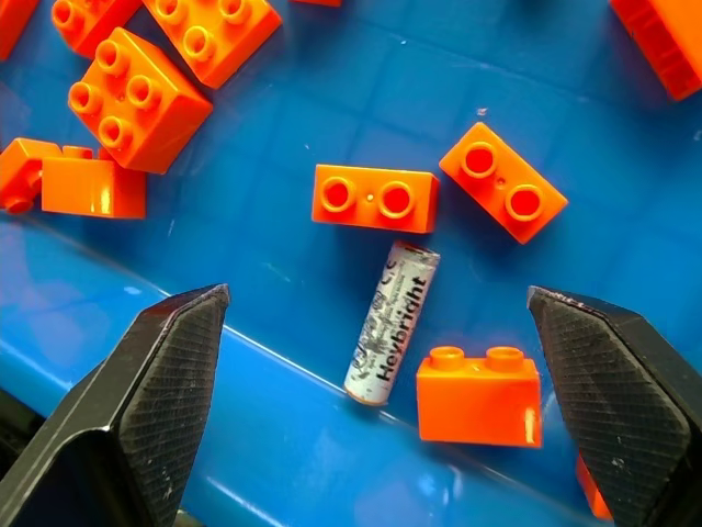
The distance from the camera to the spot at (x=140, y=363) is 64 millimeters.
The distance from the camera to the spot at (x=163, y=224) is 162 millimeters.
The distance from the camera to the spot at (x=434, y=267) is 131 millimeters.
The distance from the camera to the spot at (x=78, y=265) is 159 millimeters.
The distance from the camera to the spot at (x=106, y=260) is 169 millimeters.
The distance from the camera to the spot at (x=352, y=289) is 143 millimeters.
